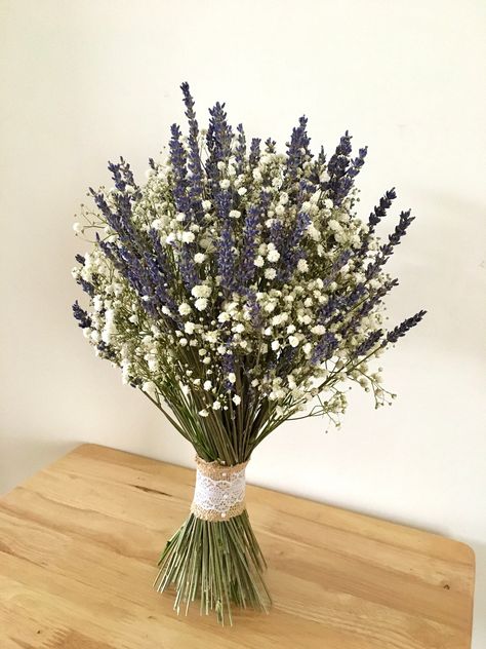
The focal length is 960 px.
(1) closest to cam between the dried lavender sprig at pixel (x=193, y=154) and the spot at pixel (x=251, y=72)?
[A] the spot at pixel (x=251, y=72)
[B] the dried lavender sprig at pixel (x=193, y=154)
Solution: B
(2) Would the bundle of stems at pixel (x=237, y=309) be more than 100 cm from the camera in this shot?
[A] Yes
[B] No
Solution: B
(3) Is the lace ribbon at pixel (x=218, y=491) at less than 30 cm from the camera?
[A] No
[B] Yes
Solution: A
(4) Distance, the bundle of stems at pixel (x=237, y=309) to the lace ribbon at pixel (x=218, y=491)?
[A] 33.6 cm
[B] 18.1 cm
Solution: B
(5) How far away does the spot at pixel (x=311, y=7) sit from the point where this was shot?
[A] 56.2 cm
[B] 88.9 cm
Solution: B
